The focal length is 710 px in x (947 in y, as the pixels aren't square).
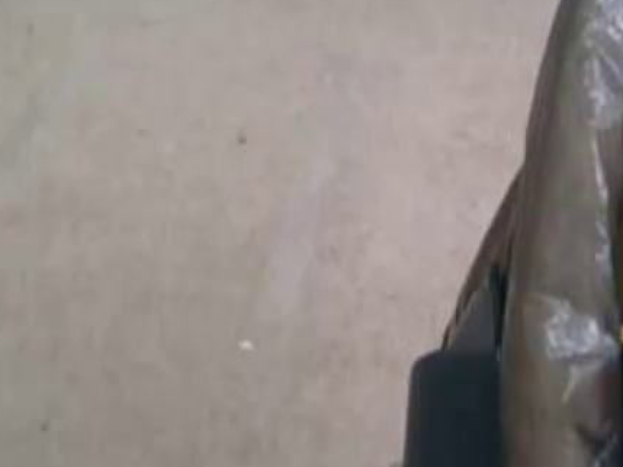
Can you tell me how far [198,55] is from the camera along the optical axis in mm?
1163

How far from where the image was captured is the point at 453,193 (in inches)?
36.17

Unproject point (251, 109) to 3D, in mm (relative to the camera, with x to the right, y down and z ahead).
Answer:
(-77, -130, 1058)

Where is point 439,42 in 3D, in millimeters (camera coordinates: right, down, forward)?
(213, -237, 1185)

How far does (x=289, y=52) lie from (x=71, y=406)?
23.14 inches

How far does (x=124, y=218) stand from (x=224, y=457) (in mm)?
315

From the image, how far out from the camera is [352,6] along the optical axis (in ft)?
4.16

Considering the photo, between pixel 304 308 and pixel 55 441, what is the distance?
0.26 m

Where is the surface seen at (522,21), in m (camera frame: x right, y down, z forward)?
(0.368, -0.281, 1.231)

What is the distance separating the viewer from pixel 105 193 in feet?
3.09

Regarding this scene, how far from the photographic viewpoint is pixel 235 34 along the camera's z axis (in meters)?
1.21

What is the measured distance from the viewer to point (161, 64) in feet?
3.77

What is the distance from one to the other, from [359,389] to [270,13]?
671 mm

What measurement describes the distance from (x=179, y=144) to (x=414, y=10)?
1.560ft

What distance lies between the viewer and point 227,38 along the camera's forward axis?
1199 millimetres

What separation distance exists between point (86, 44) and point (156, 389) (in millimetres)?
595

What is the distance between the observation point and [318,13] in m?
1.25

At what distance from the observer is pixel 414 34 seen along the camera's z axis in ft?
3.94
